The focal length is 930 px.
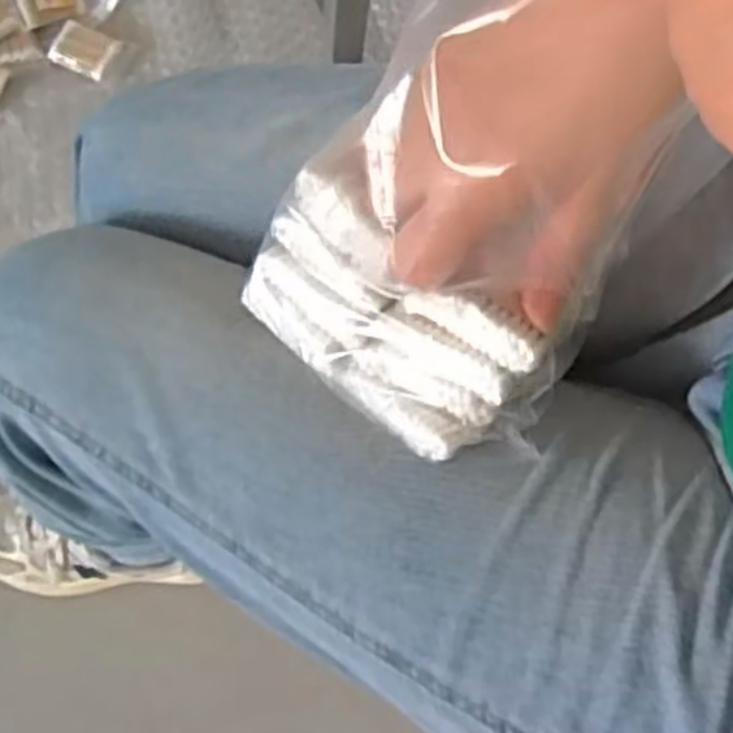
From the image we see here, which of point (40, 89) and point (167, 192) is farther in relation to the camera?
point (40, 89)

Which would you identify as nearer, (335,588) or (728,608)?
(728,608)

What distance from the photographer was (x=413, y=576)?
1.178 feet

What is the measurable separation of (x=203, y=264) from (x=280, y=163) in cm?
6.0

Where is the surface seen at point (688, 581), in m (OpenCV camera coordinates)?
(0.110, 0.072, 0.344)

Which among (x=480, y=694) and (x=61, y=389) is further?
(x=61, y=389)

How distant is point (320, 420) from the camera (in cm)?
37.4

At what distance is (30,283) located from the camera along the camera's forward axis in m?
0.411

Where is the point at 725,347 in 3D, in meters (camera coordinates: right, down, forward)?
(0.145, -0.009, 0.392)

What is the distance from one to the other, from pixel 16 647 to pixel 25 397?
20.75 inches

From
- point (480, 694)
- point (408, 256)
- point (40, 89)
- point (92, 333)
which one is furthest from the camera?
point (40, 89)

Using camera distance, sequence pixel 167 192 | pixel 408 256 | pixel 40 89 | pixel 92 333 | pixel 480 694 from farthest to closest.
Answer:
pixel 40 89 → pixel 167 192 → pixel 92 333 → pixel 480 694 → pixel 408 256

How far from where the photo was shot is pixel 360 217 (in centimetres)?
35.6

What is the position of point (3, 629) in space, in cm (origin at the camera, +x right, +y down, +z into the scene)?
(-32.8, 23.4, 85.7)

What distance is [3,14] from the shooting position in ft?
3.297

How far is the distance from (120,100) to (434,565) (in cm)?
27.6

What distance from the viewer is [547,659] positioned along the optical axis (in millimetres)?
346

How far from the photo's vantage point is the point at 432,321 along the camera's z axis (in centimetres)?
35.7

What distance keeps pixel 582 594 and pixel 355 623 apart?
0.085 m

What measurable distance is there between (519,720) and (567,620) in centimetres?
4.2

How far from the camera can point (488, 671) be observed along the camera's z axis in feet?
1.172

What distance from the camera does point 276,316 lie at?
386mm

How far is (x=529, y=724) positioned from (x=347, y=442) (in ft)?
0.383
